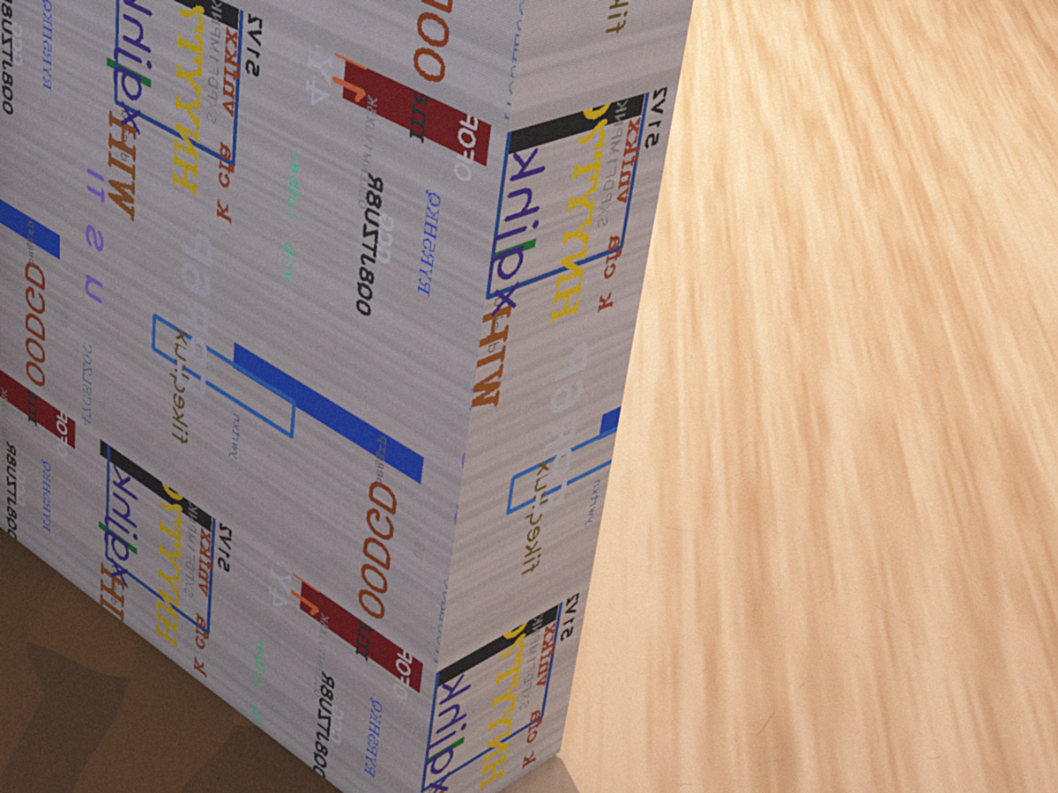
[request] The spot at pixel [412, 370] is it farther from camera than the spot at pixel [215, 478]?
[reply] no
[request] does the camera sit more than 20cm from the spot at pixel [363, 445]
[reply] yes
[request] What is the depth value of the spot at pixel [117, 380]? Give it in centimetres.
[reply] 48.9
[request] How distant is the spot at pixel [363, 445] from the spot at pixel [260, 716]? Give it in centimetres.
[reply] 10.2
[request] How far into the scene is the spot at pixel [260, 716], counting from the camera? Give it in centimetres.
[reply] 49.0
[request] For this photo, is the spot at pixel [315, 518] or the spot at pixel [813, 553] closer to the camera?
[reply] spot at pixel [315, 518]
